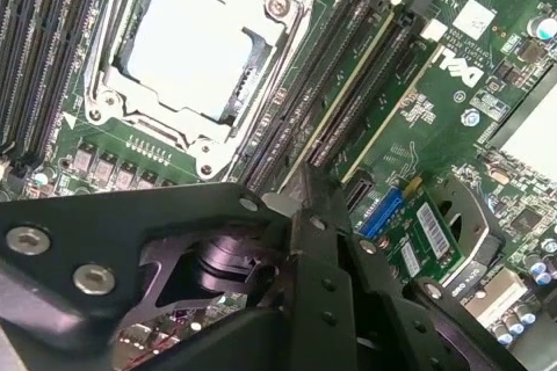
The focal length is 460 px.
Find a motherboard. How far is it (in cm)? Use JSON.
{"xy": [468, 80], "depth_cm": 19.8}
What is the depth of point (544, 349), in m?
0.256
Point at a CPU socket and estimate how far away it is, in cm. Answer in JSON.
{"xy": [200, 34], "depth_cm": 18.4}
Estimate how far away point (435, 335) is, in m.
0.097
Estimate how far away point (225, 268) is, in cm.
11.5
